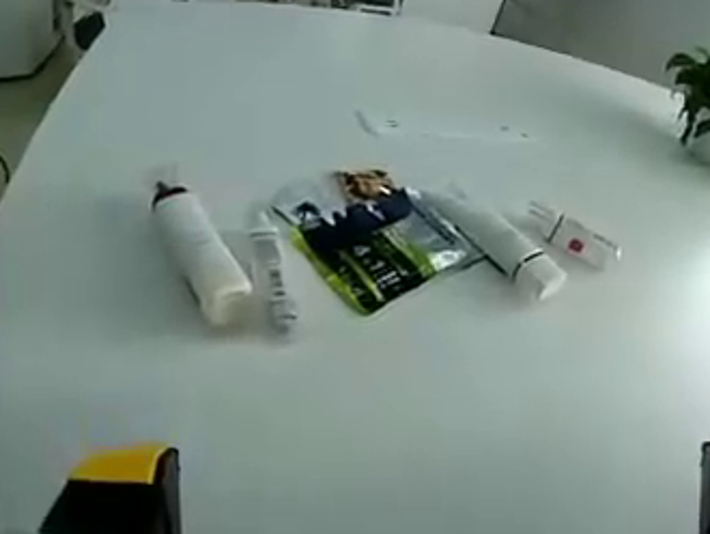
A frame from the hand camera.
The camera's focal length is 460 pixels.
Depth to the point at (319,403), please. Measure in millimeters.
307 millimeters
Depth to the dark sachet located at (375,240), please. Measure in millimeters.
428 millimeters
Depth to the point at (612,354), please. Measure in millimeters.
377 millimeters
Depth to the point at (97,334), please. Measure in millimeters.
307 millimeters
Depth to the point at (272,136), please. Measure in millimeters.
529 millimeters
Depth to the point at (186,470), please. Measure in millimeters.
256 millimeters
